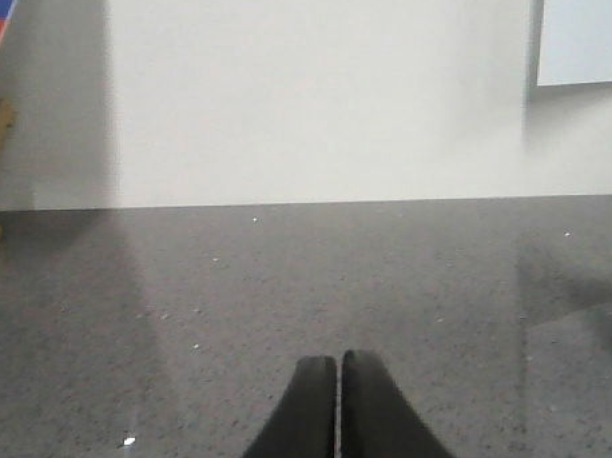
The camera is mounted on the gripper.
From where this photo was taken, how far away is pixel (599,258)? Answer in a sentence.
Pixel (599,258) has a depth from the camera of 49.0 cm.
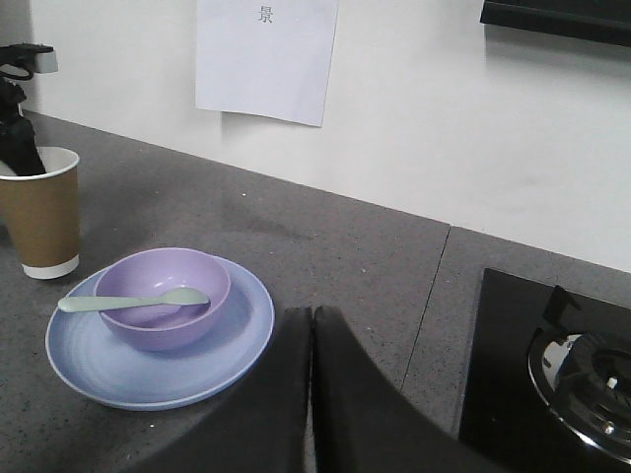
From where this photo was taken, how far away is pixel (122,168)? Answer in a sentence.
Pixel (122,168) has a depth from the camera of 83.0 cm.
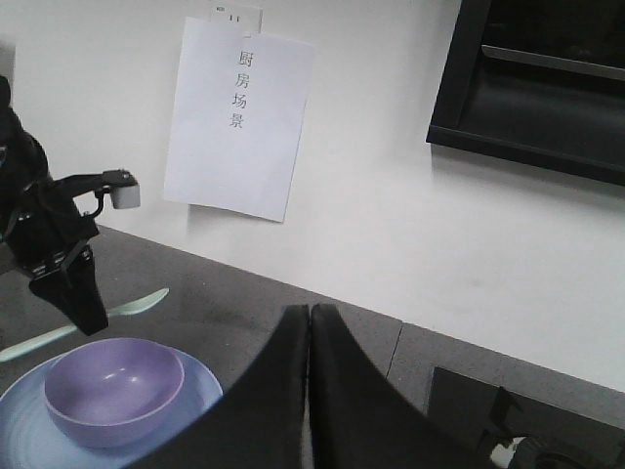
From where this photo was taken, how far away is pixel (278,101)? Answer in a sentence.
Pixel (278,101) has a depth from the camera of 75.2 cm.
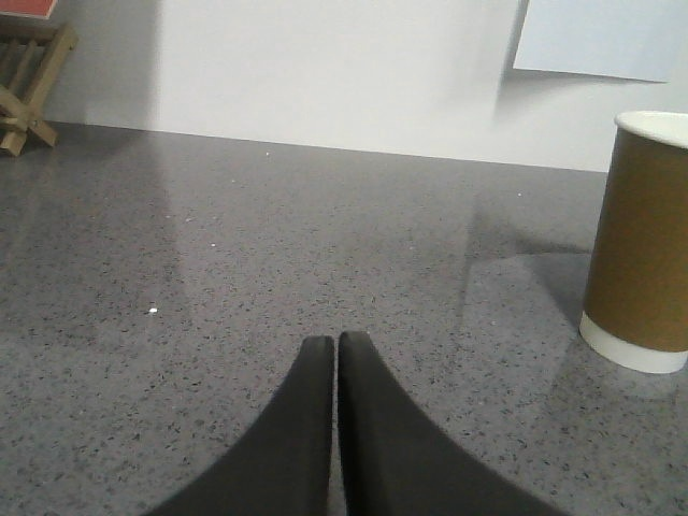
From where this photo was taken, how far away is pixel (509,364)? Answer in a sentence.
Pixel (509,364) has a depth from the camera of 28.4 cm.
